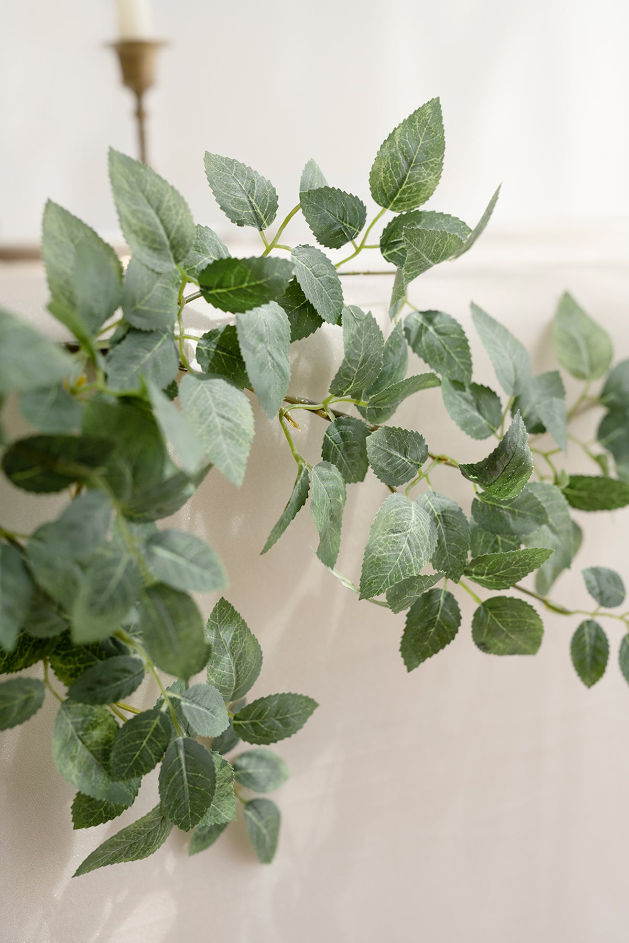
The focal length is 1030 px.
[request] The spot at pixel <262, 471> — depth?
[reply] 575 mm
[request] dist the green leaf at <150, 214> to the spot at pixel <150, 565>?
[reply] 163 mm
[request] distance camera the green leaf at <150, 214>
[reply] 472 mm
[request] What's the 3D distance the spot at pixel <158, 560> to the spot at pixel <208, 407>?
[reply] 82 mm
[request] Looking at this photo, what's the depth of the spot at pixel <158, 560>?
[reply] 433 mm
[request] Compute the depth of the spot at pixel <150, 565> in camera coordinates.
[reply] 433 mm
